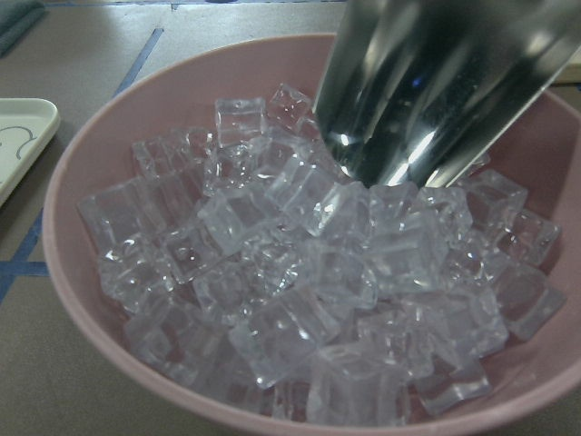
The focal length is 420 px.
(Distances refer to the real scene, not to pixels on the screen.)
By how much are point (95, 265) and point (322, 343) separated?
0.279 ft

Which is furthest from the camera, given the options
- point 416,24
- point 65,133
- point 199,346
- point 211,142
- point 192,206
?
point 65,133

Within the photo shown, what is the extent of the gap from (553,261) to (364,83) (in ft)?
0.357

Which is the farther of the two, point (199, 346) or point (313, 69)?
point (313, 69)

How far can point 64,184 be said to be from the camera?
0.496 feet

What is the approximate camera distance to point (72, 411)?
0.187m

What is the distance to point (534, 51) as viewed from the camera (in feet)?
0.510

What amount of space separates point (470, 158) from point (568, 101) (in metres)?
0.223

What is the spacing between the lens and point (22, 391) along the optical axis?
19.4 centimetres

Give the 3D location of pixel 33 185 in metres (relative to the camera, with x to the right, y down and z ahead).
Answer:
(-0.179, -0.024, 0.292)

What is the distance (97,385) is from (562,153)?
0.227 m

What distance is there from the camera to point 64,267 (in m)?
0.128

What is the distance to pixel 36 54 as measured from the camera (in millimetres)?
431

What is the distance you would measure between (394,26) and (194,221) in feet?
0.379

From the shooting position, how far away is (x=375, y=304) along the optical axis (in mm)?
157

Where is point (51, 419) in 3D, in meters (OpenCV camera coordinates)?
(-0.106, 0.088, 0.185)

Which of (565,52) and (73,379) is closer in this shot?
(565,52)

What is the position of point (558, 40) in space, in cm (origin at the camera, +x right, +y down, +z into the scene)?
(9.6, -6.5, 15.1)

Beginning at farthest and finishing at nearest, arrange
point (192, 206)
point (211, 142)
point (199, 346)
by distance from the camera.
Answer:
point (211, 142) > point (192, 206) > point (199, 346)

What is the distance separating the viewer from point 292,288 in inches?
6.26

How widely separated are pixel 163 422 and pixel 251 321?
75mm

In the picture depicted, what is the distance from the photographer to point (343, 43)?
196 millimetres

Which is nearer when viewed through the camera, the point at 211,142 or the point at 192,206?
the point at 192,206
